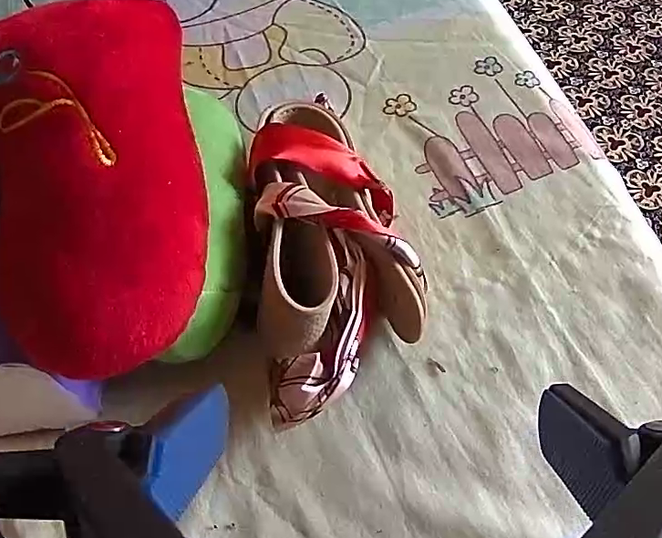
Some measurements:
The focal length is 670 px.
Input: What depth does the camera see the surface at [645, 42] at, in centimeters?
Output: 56.4 cm
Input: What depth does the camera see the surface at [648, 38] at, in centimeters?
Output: 56.5 cm
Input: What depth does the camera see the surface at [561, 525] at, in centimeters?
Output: 24.2 cm
